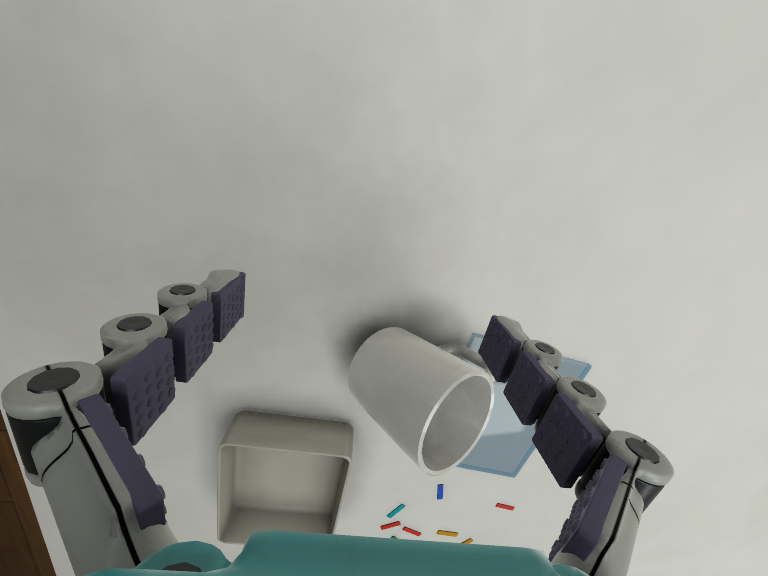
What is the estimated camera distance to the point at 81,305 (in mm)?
281

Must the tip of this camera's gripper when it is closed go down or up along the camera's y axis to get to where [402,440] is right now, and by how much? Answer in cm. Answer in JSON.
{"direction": "down", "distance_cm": 9.4}

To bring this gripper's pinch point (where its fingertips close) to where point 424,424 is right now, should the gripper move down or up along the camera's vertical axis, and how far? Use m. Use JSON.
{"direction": "down", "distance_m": 0.075}

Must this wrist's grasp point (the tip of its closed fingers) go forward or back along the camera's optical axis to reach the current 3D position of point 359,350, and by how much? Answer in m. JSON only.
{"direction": "forward", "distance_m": 0.120}

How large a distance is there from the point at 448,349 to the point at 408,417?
111mm

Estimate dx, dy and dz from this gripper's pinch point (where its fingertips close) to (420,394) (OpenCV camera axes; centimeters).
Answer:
(3.1, 6.0, 6.3)

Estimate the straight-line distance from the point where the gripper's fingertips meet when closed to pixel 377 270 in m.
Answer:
0.14

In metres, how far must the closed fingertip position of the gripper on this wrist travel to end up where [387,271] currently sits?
0.14

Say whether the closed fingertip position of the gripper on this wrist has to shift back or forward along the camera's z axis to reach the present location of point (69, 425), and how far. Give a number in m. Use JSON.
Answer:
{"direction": "back", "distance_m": 0.090}

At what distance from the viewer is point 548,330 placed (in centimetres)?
31.6

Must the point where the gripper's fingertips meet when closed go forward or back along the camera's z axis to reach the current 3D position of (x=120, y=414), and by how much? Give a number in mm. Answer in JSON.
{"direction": "back", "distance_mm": 74}

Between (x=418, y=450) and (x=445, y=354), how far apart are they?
0.07 meters

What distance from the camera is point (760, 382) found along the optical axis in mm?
359

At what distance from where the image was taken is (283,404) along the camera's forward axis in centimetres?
33.7

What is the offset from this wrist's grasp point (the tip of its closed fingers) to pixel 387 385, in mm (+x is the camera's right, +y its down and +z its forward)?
(9, 60, 84)

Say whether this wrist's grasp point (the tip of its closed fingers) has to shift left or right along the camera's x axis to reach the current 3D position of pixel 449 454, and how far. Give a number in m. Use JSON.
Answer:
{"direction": "right", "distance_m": 0.058}

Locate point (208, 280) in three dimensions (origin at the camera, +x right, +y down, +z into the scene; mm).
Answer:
(-70, -3, 123)

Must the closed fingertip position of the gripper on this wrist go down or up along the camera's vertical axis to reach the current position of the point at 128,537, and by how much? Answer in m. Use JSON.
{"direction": "down", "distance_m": 0.027}

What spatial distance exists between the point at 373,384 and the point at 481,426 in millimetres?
96

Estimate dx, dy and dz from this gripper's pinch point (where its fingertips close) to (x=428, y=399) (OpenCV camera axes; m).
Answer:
(0.036, 0.061, 0.058)
